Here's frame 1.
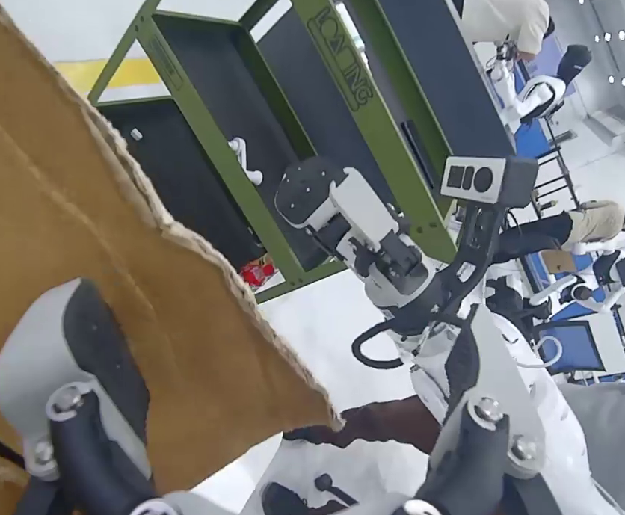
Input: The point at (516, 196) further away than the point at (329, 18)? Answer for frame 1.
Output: No.
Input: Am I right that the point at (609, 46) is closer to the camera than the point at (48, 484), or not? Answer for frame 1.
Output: No.
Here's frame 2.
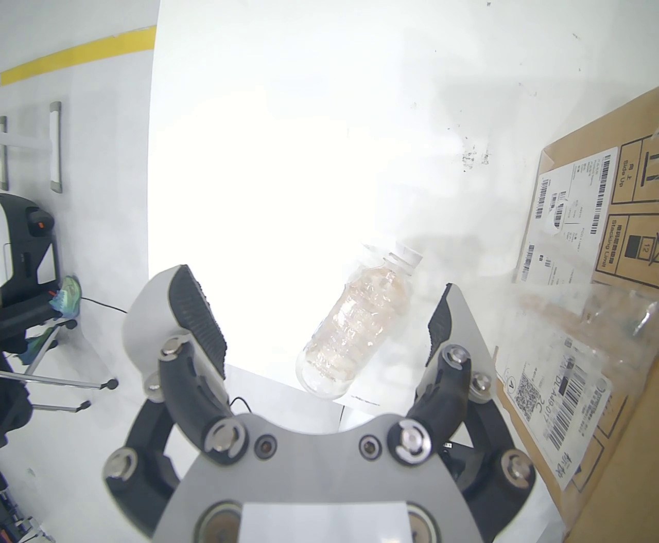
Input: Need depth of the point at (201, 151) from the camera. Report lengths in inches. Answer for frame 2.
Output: Around 12.2 in.
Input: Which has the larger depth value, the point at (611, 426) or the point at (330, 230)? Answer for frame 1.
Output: The point at (611, 426).
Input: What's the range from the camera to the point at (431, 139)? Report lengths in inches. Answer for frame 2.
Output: Around 9.3 in.
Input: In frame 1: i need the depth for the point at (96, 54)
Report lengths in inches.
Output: Around 45.7 in.
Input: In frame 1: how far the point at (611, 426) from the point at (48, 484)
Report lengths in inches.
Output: Around 35.5 in.
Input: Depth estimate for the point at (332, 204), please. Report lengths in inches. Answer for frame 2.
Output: Around 10.8 in.
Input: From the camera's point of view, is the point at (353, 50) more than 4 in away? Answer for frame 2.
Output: Yes.
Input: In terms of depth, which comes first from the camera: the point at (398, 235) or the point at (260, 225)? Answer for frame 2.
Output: The point at (398, 235).
